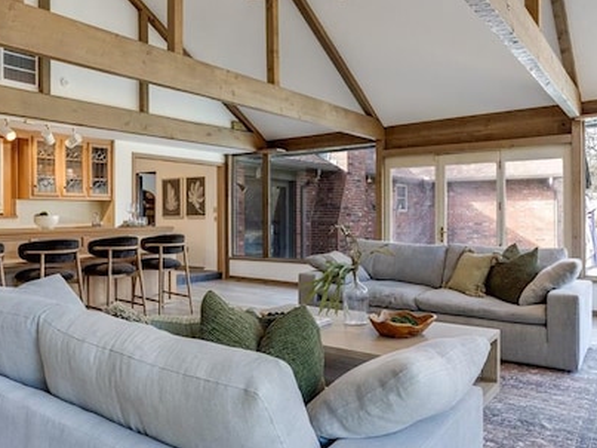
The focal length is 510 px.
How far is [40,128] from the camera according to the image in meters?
6.25

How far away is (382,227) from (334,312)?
3.73 meters

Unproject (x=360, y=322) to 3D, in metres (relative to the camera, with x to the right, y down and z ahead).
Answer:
(0.39, 0.63, 3.28)

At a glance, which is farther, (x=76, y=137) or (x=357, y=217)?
(x=357, y=217)

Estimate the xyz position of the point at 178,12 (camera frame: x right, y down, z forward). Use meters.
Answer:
(-1.03, -1.81, 4.29)

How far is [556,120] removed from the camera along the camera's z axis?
19.7 ft

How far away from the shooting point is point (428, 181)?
6936 mm

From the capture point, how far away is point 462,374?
142 centimetres

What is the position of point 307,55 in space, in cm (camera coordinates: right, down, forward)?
(11, -218, 658)

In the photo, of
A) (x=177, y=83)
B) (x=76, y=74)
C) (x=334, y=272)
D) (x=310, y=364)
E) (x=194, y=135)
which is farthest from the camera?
(x=194, y=135)

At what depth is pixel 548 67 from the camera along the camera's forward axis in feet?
13.6

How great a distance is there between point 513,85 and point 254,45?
3.22m

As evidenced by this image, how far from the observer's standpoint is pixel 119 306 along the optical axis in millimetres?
1952

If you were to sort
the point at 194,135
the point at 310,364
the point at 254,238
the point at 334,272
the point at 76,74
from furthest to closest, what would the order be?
the point at 254,238 → the point at 194,135 → the point at 76,74 → the point at 334,272 → the point at 310,364

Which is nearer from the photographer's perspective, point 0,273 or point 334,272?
point 334,272

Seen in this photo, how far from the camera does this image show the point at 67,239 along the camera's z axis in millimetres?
4728

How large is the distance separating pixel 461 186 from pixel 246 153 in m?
3.73

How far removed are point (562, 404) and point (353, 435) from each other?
2.47 metres

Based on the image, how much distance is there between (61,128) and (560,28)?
19.1 ft

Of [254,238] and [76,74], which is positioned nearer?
[76,74]

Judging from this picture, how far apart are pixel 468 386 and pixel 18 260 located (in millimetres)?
4636

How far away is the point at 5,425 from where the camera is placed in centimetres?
157

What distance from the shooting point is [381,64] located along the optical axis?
6218mm
